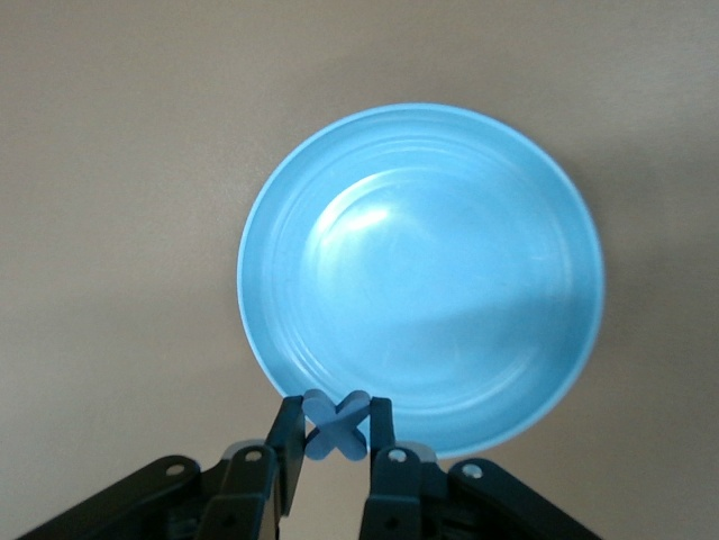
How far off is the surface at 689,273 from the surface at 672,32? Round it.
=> 13 centimetres
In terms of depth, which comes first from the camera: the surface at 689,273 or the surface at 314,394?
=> the surface at 314,394
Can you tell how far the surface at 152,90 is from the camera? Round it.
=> 27 centimetres
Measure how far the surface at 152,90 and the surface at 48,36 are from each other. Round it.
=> 8 centimetres
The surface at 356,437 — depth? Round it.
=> 15 centimetres
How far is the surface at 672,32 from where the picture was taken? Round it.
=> 22 centimetres
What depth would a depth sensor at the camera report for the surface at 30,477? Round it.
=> 34 centimetres
